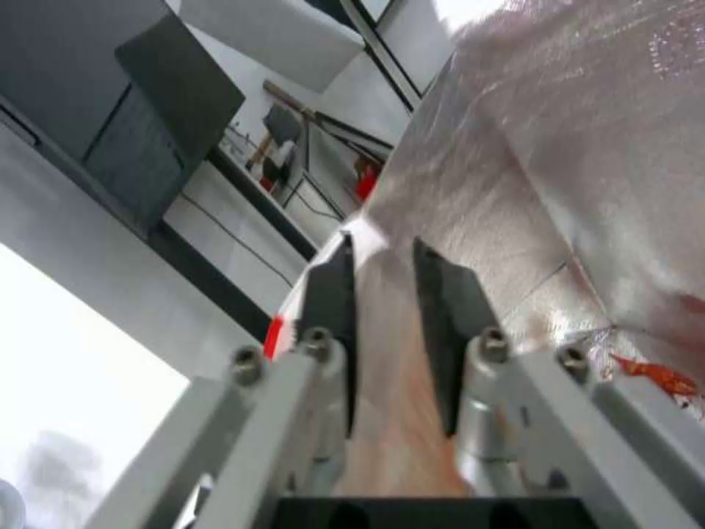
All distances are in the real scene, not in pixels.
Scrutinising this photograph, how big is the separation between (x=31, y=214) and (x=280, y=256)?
76.3cm

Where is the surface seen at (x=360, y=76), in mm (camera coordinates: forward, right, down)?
(2714, 47, -1084)

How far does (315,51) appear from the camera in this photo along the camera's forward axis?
1459 millimetres

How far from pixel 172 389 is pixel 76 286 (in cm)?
22.9

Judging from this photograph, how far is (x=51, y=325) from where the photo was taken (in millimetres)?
646

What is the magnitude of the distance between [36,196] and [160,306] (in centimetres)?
27.0

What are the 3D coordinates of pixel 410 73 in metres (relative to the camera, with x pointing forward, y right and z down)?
(2.702, 0.425, -1.100)

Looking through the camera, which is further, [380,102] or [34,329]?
[380,102]

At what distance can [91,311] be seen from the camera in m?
0.660

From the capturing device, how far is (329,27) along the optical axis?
4.449 feet

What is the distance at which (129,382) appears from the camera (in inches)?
28.23

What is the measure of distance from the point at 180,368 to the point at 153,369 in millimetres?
53

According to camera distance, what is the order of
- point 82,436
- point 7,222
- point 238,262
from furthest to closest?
point 238,262, point 82,436, point 7,222

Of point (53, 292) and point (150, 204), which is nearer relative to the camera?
point (53, 292)

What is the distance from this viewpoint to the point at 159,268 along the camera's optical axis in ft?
2.723

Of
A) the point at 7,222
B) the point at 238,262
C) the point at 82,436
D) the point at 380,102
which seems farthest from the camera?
the point at 380,102

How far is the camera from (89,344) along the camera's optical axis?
26.39 inches

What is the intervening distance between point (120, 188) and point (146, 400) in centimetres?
33.3

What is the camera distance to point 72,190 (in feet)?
2.472

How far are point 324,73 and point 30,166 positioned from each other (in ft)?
3.692

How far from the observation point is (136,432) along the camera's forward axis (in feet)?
2.530

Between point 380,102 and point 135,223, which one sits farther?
point 380,102

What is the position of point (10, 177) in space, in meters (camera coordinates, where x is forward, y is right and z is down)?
(0.663, -0.644, -0.126)
